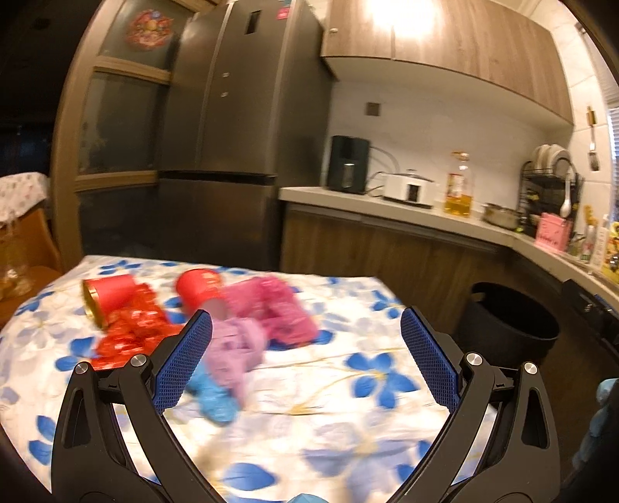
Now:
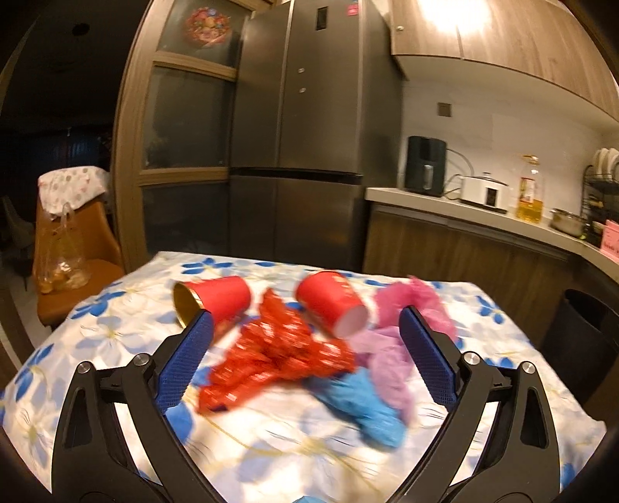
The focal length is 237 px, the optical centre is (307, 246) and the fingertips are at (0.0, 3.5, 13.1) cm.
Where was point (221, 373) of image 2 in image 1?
[102, 348]
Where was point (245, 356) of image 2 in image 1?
[117, 336]
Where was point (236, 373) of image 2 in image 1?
[112, 348]
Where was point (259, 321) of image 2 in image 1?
[129, 308]
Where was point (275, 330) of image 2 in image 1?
[139, 315]
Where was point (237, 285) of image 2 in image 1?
[127, 282]
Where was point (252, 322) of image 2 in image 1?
[125, 309]
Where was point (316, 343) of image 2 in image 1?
[168, 326]
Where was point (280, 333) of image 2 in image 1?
[141, 317]
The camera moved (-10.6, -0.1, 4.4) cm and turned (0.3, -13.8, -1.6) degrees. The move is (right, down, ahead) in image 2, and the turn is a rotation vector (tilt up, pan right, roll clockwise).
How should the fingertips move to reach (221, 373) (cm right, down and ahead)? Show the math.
In image 1: (102, 348)
Lens distortion: too large to triangulate
Depth by eye ≈ 16.8 cm
Right of the camera ≈ -7.1 cm
Down from the camera ≈ 10.7 cm
From the fingertips = (right, down, depth) - fingertips = (-7.1, 10.7, 16.8) - (0.0, 3.5, 13.1) = (-7.1, 7.2, 3.7) cm
If I closed now, would that point be between the fingertips? no
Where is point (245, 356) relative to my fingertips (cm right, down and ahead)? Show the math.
In image 1: (117, 336)
Lens distortion: too large to triangulate
Depth by eye ≈ 18.2 cm
Right of the camera ≈ -5.2 cm
Down from the camera ≈ 9.5 cm
From the fingertips = (right, down, depth) - fingertips = (-5.2, 9.5, 18.2) - (0.0, 3.5, 13.1) = (-5.2, 6.0, 5.1) cm
If I closed now, would that point be between the fingertips? no
